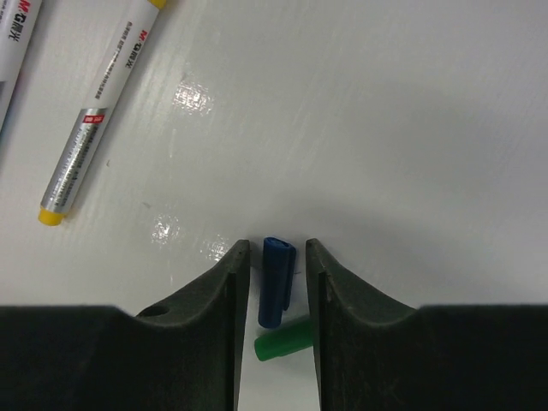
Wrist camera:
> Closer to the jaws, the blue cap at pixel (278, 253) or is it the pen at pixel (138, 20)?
The blue cap is the nearer one.
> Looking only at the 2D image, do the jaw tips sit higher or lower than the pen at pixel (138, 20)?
In the 2D image, the jaw tips appear lower than the pen at pixel (138, 20).
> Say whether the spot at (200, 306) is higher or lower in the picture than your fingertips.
In the picture, the spot at (200, 306) appears lower than the fingertips.
